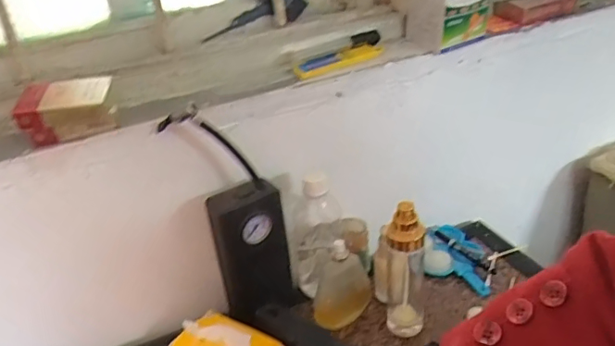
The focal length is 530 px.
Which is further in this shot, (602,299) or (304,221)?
(304,221)

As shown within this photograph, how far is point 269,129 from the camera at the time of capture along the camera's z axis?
2.112 feet

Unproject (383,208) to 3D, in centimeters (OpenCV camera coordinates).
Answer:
(11.9, 5.6, 82.2)

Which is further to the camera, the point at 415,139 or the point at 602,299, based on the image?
the point at 415,139

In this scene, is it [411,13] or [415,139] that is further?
[415,139]

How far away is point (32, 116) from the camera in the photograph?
1.685 feet

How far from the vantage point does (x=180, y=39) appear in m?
0.660

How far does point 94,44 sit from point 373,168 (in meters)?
0.406

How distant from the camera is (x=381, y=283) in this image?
67.2cm

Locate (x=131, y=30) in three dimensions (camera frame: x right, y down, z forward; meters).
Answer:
(-0.217, -0.175, 0.649)

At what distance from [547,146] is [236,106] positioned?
609 mm

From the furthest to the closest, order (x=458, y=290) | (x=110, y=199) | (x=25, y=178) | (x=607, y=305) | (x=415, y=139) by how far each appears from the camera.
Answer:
(x=415, y=139) > (x=458, y=290) > (x=110, y=199) > (x=25, y=178) > (x=607, y=305)

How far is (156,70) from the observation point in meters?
0.625

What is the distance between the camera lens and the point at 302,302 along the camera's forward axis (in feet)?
2.286

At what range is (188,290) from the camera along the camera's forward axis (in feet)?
2.345

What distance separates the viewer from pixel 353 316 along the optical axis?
64.3cm

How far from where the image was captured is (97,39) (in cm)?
64.2

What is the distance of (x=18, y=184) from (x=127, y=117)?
136 mm

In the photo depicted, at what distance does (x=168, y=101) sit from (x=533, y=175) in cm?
68.9

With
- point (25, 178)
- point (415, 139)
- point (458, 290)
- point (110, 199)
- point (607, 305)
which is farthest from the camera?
point (415, 139)

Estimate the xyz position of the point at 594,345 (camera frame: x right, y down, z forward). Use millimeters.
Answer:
(176, 106, 323)

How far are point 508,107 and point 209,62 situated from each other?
1.594 feet

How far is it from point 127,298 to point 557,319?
1.744 ft
